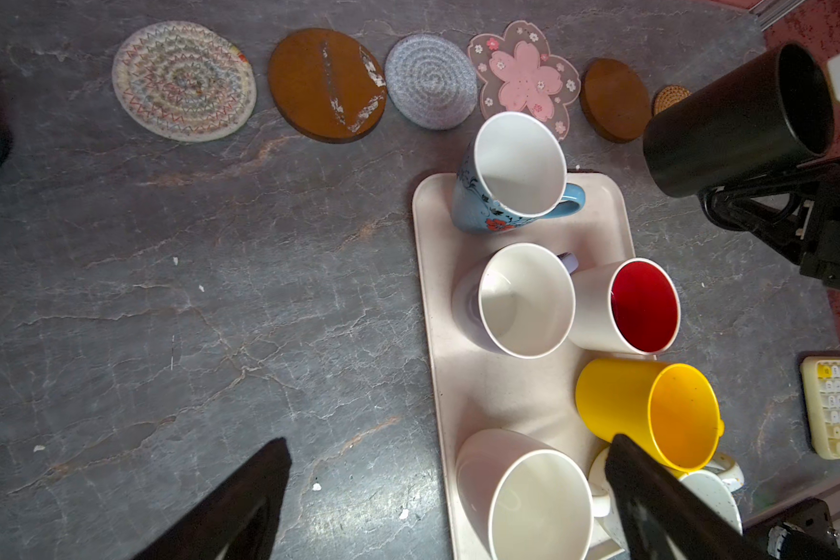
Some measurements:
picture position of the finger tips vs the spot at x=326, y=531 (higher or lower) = higher
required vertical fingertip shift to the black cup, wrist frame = up: 7.3cm
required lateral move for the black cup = right
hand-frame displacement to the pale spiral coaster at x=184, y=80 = left: 23.4cm, up: 10.0cm, forward: 26.4cm
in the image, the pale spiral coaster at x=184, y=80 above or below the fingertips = above
